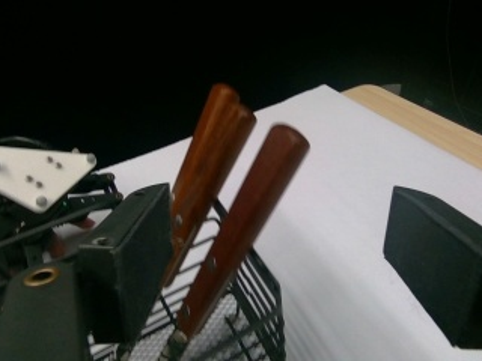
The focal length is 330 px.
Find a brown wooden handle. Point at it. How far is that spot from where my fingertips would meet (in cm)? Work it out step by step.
Where the fingertips would meet: at (272, 199), depth ≈ 11.2 cm
Brown wooden handle: at (285, 146), depth ≈ 10.9 cm
Forward = object depth − fingertip depth = 10.9 − 11.2 = -0.3 cm
Right of the fingertips ≈ 0.4 cm
Down from the fingertips ≈ -1.8 cm
Distance = √(forward² + right² + down²) = √((-0.3)² + 0.4² + (-1.8)²) = 1.9 cm
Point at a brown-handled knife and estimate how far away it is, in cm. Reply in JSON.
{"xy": [226, 124], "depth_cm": 13.9}
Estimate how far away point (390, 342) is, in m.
0.24
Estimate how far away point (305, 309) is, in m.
0.26
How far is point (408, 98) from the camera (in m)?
1.44
